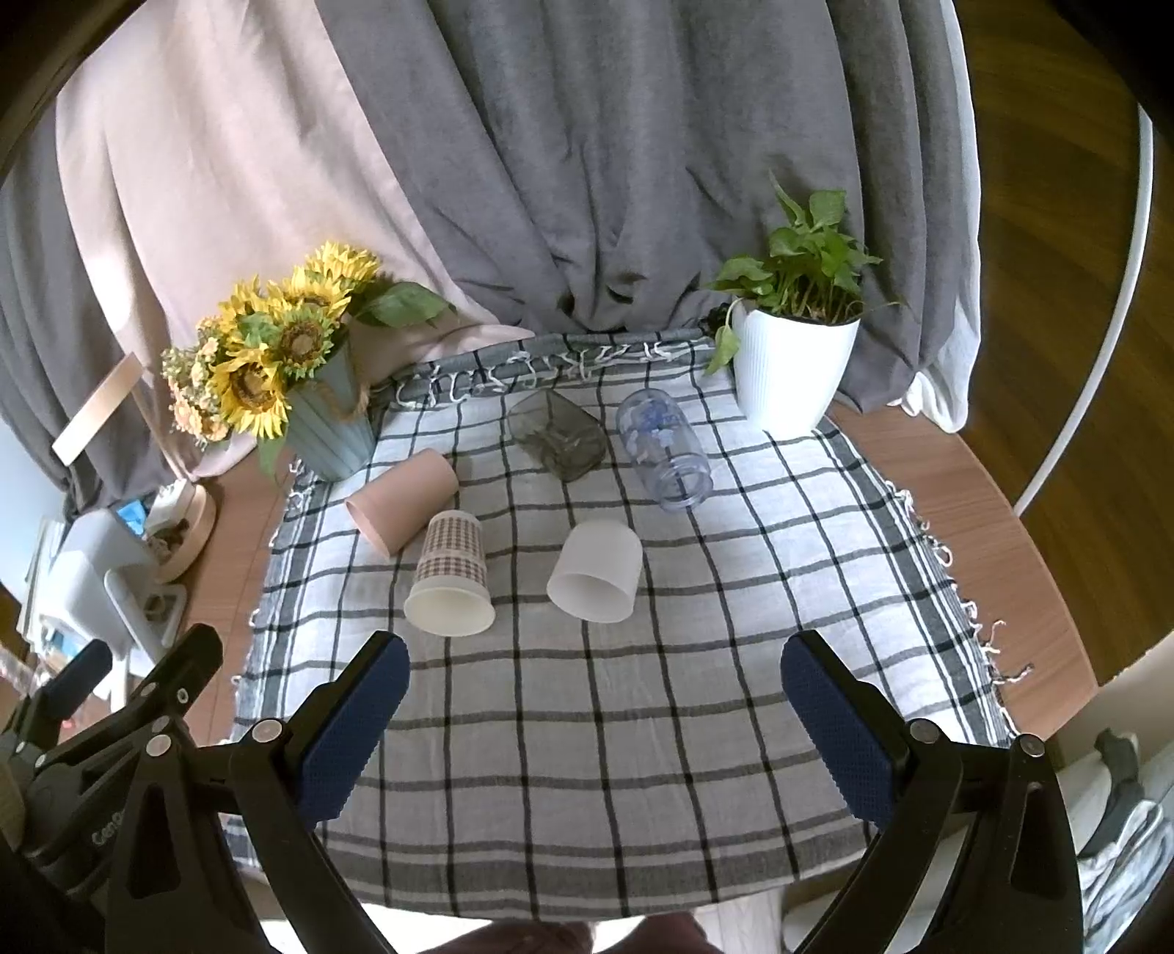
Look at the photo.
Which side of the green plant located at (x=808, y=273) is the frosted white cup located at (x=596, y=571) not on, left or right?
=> Right.
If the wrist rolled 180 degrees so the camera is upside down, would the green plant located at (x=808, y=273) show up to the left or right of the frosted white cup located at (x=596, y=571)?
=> Left.
